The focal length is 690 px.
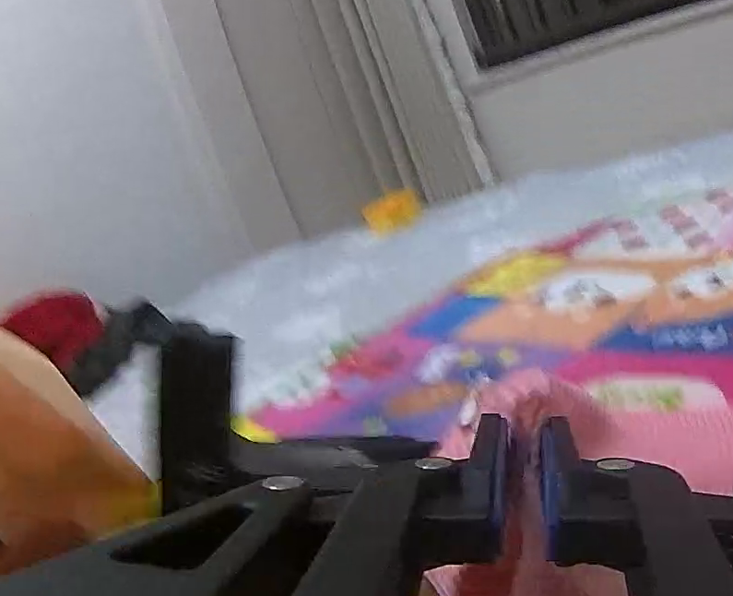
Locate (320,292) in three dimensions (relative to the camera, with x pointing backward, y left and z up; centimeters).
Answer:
(-123.6, 8.3, 1.0)

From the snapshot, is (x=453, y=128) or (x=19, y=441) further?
(x=453, y=128)

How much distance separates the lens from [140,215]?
77.56 inches

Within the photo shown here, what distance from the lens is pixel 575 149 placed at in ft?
7.41

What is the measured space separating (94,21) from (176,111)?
0.41 m

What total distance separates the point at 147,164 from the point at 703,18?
5.866 feet

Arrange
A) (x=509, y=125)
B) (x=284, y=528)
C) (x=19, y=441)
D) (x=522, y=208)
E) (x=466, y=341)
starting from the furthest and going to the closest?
(x=509, y=125), (x=522, y=208), (x=466, y=341), (x=19, y=441), (x=284, y=528)

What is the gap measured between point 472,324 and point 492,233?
0.41 metres

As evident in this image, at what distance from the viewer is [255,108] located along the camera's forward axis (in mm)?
2323

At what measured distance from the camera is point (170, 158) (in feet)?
6.77

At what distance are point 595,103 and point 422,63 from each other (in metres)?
0.65

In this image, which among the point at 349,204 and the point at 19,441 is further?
the point at 349,204

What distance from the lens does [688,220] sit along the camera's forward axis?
0.75 metres

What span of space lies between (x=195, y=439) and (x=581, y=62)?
7.278ft

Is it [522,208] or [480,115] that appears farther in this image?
[480,115]

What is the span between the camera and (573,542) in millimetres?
87

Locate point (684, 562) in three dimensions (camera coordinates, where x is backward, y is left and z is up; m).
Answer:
(-0.065, -0.033, -0.029)

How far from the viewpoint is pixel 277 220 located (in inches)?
91.74

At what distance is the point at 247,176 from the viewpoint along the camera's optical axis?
226.0 cm

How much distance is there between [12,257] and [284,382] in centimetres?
124.1

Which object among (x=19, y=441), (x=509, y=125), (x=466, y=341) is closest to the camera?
(x=19, y=441)

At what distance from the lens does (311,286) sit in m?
1.31

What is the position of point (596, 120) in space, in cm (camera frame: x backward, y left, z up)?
(-218.2, -76.5, 60.7)
